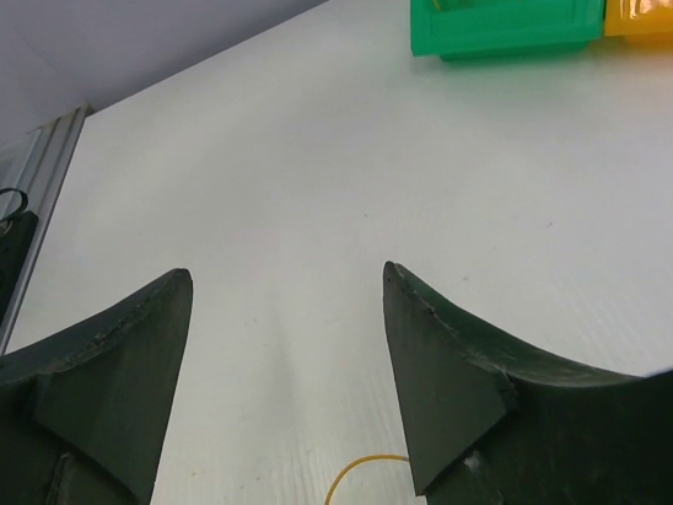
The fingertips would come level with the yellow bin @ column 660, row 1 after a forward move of 18 cm.
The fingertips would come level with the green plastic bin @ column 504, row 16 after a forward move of 22 cm.
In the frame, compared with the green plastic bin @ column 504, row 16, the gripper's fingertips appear lower.
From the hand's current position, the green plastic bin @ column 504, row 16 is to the right.
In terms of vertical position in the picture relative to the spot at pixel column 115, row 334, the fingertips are further up.
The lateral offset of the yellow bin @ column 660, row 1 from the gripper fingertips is 21 cm to the right.
